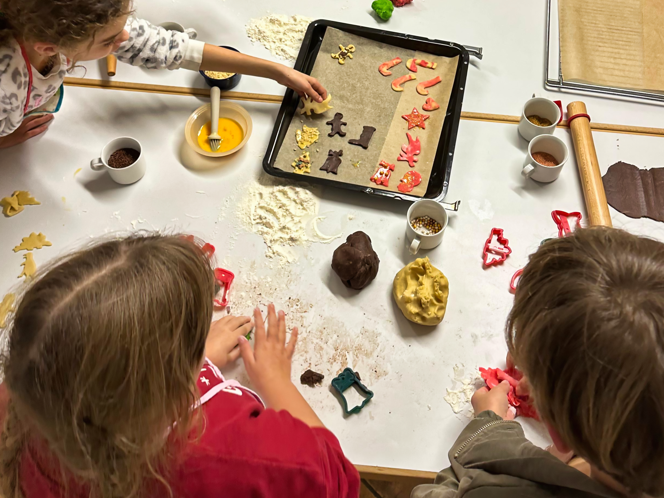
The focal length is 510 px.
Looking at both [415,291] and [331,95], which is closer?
[415,291]

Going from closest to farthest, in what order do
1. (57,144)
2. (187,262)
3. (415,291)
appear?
(187,262) < (415,291) < (57,144)

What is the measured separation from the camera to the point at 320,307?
1.07m

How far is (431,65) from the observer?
1.36m

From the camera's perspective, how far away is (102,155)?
1.19 m

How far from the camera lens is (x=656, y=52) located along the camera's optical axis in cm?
133

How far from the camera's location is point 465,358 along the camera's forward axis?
999 mm

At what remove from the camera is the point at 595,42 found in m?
1.36

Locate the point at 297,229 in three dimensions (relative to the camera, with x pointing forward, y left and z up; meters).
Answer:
(1.16, 0.08, 0.04)

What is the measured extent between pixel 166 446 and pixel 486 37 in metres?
1.28

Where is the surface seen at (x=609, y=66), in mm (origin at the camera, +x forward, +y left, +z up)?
(1325, -736, 485)

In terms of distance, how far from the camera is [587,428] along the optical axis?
55cm

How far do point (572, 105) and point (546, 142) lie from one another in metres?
0.15

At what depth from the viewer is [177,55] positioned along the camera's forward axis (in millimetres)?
1251

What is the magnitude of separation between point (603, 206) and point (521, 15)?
25.8 inches

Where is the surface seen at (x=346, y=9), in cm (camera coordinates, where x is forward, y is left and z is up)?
(145, -4, 68)

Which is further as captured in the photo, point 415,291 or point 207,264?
point 415,291

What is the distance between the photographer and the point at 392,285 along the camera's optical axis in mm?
1083

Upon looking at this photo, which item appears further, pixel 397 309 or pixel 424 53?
pixel 424 53

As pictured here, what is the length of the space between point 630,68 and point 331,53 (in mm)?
795

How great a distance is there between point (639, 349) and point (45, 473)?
0.77 m

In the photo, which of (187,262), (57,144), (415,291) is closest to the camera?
(187,262)

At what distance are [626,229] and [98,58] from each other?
1263mm
